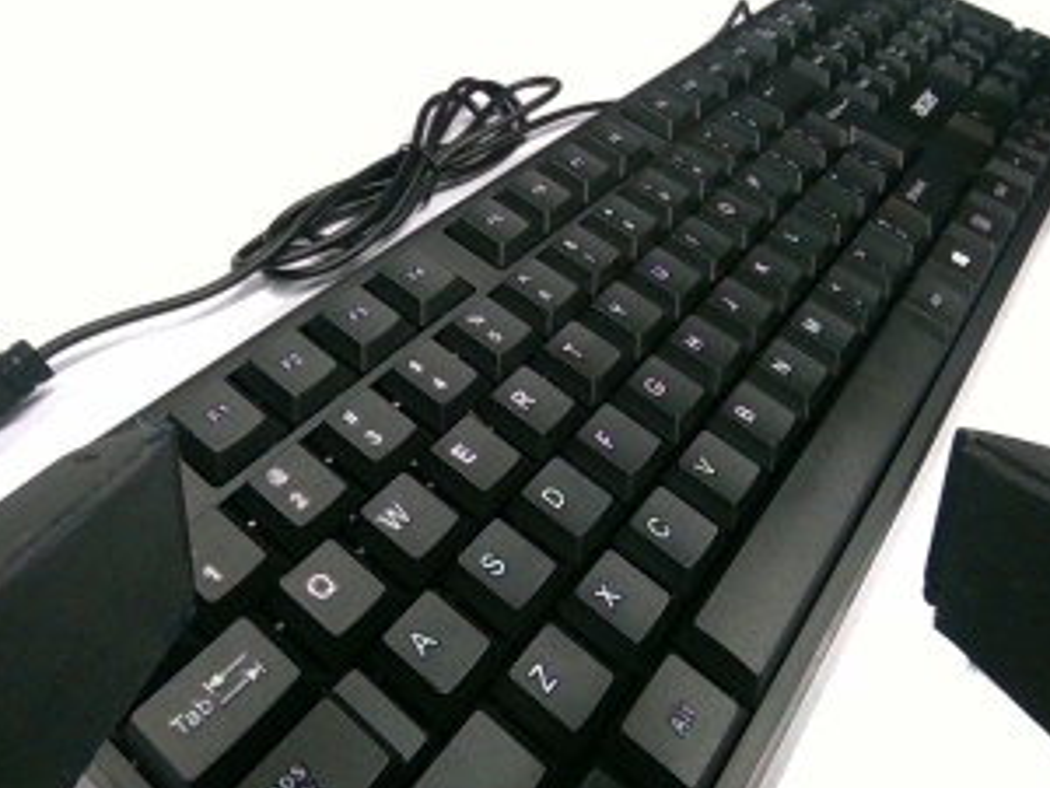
> Would lifting the space bar at <740, 635> straight up in the picture leave it on the left side of the image?
[1] no
[2] yes
1
> If the hand sits mid-frame, which side of it, right or left, has more room to spare because of the space bar at <740, 635>?
[1] right
[2] left
2
